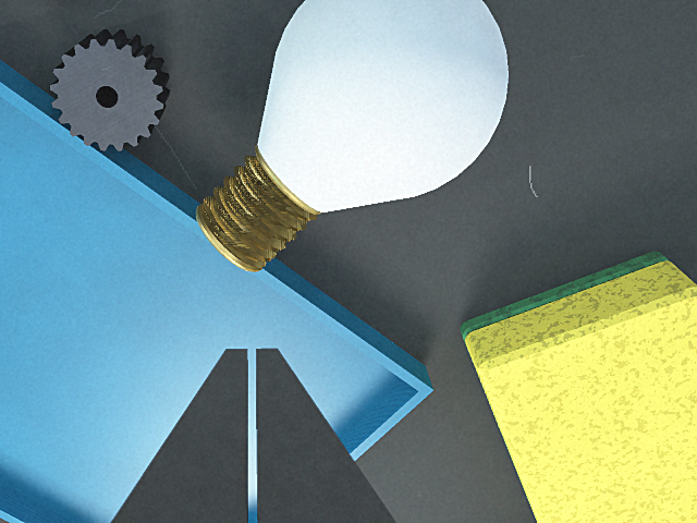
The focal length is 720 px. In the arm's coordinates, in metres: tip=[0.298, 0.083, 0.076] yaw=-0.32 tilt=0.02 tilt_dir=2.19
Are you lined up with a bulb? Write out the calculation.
Bulb: pixel (361, 117)
Going straight down, the gripper lands at: (257, 157)
Offset right in the image ≈ 0.024 m
Offset up in the image ≈ 0.016 m
Image right, in the arm's axes = (cos(yaw), sin(yaw)) = (cos(-0.32), sin(-0.32)) = (0.949, -0.315)
Image up, in the arm's axes = (-sin(yaw), cos(yaw)) = (0.315, 0.949)
Move = offset right × image right + offset up × image up = 0.024 × (0.949, -0.315) + 0.016 × (0.315, 0.949) = (0.028, 0.008) m
Target = tip + move = (0.298, 0.083) + (0.028, 0.008) = (0.326, 0.091) m
Distance to move = √(0.028² + 0.008²) = 0.029 m
Lined up (within 0.02 m)? 0.029 ≥ 0.02, so no
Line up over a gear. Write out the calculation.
Gear: pixel (100, 104)
Going straight down, the gripper lands at: (257, 157)
Offset right in the image ≈ -0.043 m
Offset up in the image ≈ 0.009 m
Image right, in the arm's axes = (cos(yaw), sin(yaw)) = (cos(-0.32), sin(-0.32)) = (0.949, -0.315)
Image up, in the arm's axes = (-sin(yaw), cos(yaw)) = (0.315, 0.949)
Move = offset right × image right + offset up × image up = -0.043 × (0.949, -0.315) + 0.009 × (0.315, 0.949) = (-0.038, 0.022) m
Target = tip + move = (0.298, 0.083) + (-0.038, 0.022) = (0.260, 0.105) m
Distance to move = √((-0.038)² + 0.022²) = 0.044 m
Already lined up (within 0.02 m)? 0.044 ≥ 0.02, so no
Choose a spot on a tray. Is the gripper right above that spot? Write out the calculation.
Tray: pixel (51, 312)
Going straight down, the gripper lands at: (257, 157)
Offset right in the image ≈ -0.069 m
Offset up in the image ≈ -0.065 m
Image right, in the arm's axes = (cos(yaw), sin(yaw)) = (cos(-0.32), sin(-0.32)) = (0.949, -0.315)
Image up, in the arm's axes = (-sin(yaw), cos(yaw)) = (0.315, 0.949)
Move = offset right × image right + offset up × image up = -0.069 × (0.949, -0.315) + (-0.065) × (0.315, 0.949) = (-0.086, -0.040) m
Target = tip + move = (0.298, 0.083) + (-0.086, -0.040) = (0.212, 0.043) m
Distance to move = √((-0.086)² + (-0.040)²) = 0.095 m
Lined up (within 0.02 m)? 0.095 ≥ 0.02, so no
